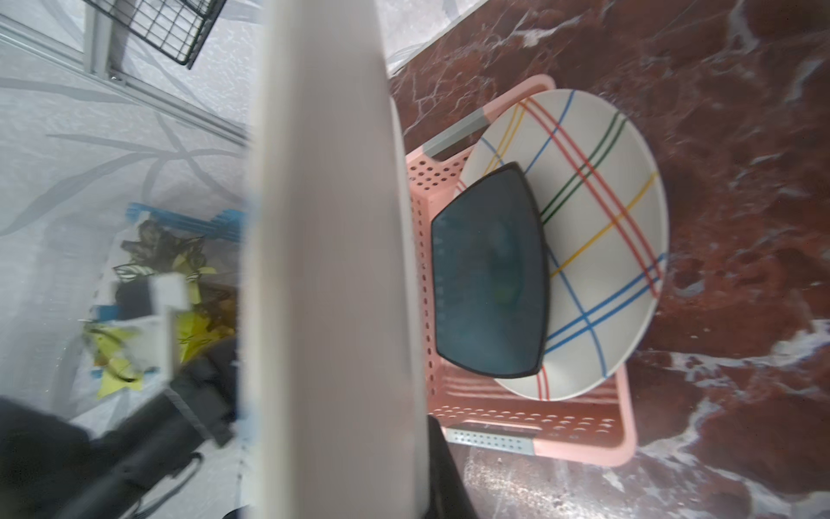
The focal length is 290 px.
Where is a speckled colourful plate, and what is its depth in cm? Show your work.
Location: (589, 168)
Edges: (542, 92), (600, 383)
Apparent size = sqrt((600 - 542)^2 + (383 - 92)^2) = 297 px
Actual size ≈ 21.5 cm
Distance = focal length * actual size / apparent size = 290 * 21.5 / 297 = 21.0 cm
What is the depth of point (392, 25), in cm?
50.1
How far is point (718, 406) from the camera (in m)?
0.215
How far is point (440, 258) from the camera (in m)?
0.381
